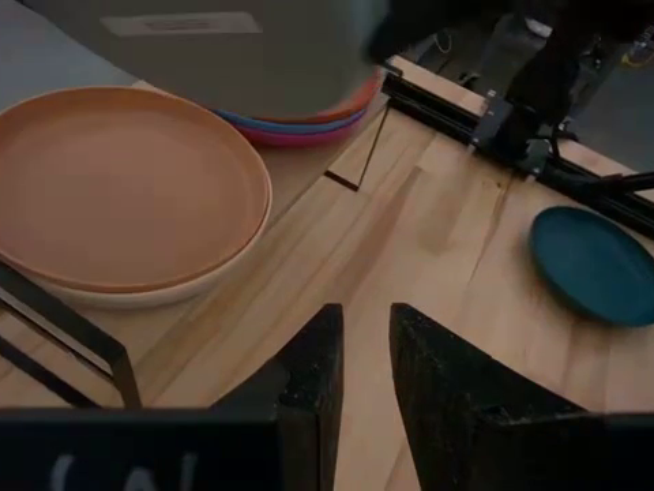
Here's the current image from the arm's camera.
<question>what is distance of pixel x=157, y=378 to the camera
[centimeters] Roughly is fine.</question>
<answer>It's about 39 centimeters away.</answer>
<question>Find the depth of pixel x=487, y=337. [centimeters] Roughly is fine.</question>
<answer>Somewhere near 50 centimeters.</answer>
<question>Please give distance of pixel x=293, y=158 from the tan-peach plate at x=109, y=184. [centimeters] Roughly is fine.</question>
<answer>Roughly 15 centimeters in a straight line.</answer>
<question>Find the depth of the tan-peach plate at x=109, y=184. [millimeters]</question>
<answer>Maybe 304 millimeters.</answer>
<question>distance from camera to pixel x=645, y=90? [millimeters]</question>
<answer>Its depth is about 3130 millimeters.</answer>
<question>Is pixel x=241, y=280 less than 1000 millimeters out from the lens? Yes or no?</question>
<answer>yes</answer>
